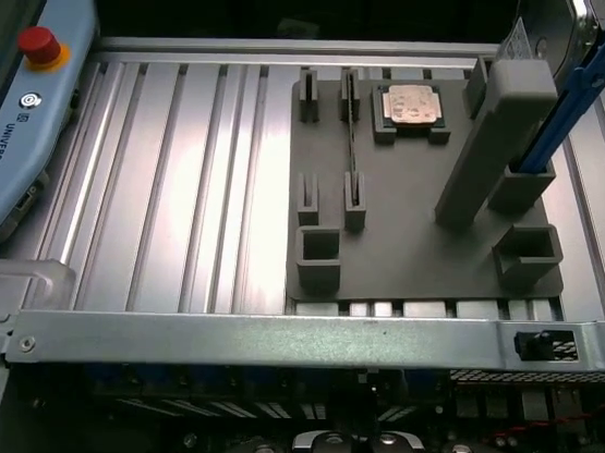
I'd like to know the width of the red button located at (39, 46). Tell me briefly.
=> Around 0.030 m across.
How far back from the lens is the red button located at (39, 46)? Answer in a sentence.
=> It's about 0.376 m away.
